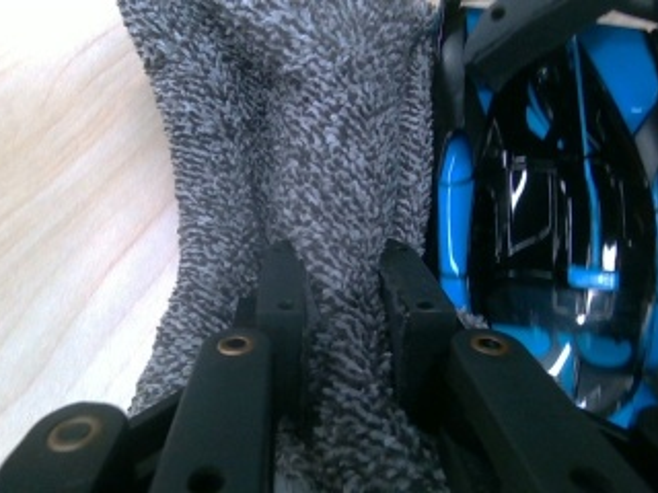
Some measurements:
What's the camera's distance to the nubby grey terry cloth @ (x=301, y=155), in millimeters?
82
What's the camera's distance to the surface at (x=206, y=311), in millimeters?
89
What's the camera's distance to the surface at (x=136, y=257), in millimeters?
122
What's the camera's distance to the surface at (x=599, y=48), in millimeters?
123
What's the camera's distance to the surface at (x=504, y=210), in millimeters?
110
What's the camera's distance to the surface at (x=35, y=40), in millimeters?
135
